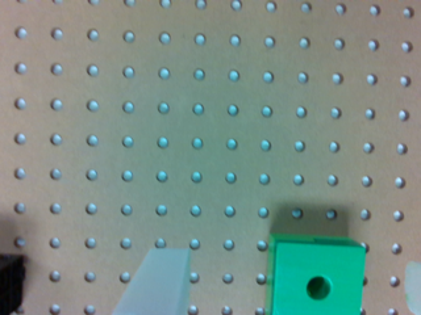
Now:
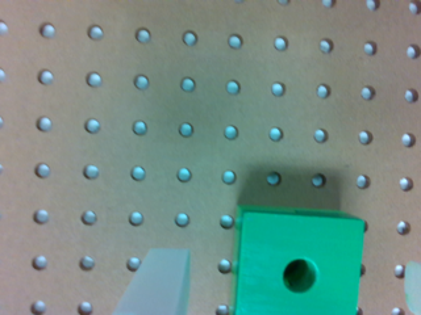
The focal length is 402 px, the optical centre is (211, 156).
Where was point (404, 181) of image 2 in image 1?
[397, 214]
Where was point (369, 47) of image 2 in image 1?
[369, 112]
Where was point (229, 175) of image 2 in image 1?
[263, 211]
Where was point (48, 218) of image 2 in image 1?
[130, 244]
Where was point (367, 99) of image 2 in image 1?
[368, 152]
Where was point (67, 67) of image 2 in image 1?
[144, 134]
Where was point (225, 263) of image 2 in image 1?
[261, 276]
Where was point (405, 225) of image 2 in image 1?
[398, 246]
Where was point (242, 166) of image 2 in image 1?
[273, 203]
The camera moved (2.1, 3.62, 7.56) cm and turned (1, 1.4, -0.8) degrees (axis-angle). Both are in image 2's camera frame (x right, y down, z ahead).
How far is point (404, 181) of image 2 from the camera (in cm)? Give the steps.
In image 1: (397, 214)
Lens distortion: small
Without the rotation = (397, 214) rotated by (-1, -1.4, 0.8) degrees = (385, 223)
Shift in y = 223 − 181 = 42 px
Pixels from centre = 223 − 156 = 67 px
Depth = (focal length × move down − pixels from centre × move ahead) / shift = (402 × 3.62 − 67 × 7.56) / 42 = (1455.24 − 506.52) / 42 = 948.72 / 42 = 22.6 cm
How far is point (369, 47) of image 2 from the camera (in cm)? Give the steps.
In image 1: (369, 112)
Lens distortion: small
Without the rotation = (369, 112) rotated by (-1, -1.4, 0.8) degrees = (358, 122)
Shift in y = 122 − 47 = 75 px
Pixels from centre = 122 − 156 = -34 px
Depth = (focal length × move down − pixels from centre × move ahead) / shift = (402 × 3.62 − (-34) × 7.56) / 75 = (1455.24 − (-257.04)) / 75 = 1712.28 / 75 = 22.8 cm
